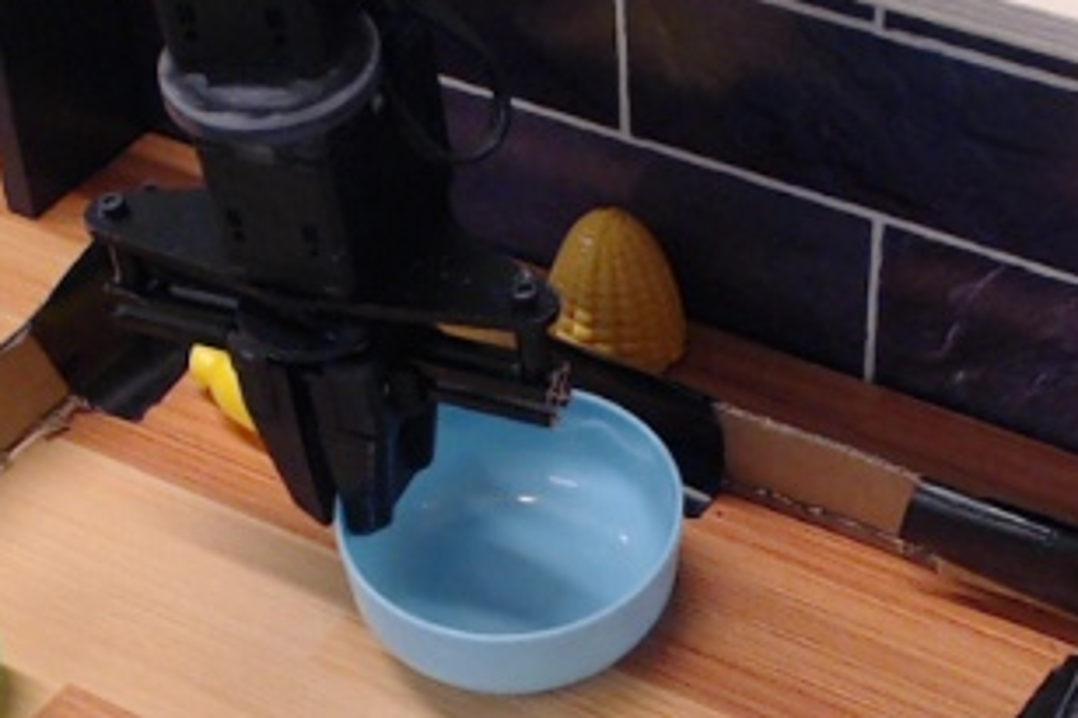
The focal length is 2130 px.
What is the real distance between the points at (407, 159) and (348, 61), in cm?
3.5
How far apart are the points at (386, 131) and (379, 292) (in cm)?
3.0
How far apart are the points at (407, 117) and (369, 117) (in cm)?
1.6
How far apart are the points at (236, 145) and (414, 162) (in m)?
0.041
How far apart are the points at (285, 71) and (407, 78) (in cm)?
3.8
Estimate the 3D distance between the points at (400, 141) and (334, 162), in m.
0.025
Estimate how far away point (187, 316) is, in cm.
44.0
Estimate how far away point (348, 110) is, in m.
0.378
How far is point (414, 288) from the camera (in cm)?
40.8
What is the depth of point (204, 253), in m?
0.420
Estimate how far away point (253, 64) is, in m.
0.372
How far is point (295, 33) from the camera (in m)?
0.366
